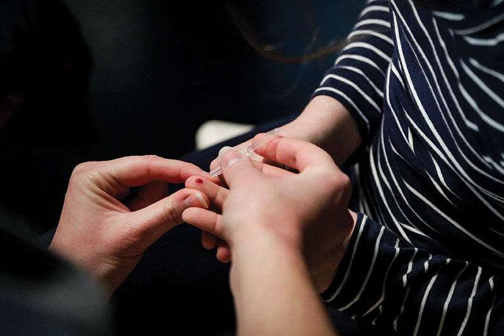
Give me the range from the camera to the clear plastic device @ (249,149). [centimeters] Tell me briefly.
The estimated depth of the clear plastic device @ (249,149) from the camera is 42.6 cm.
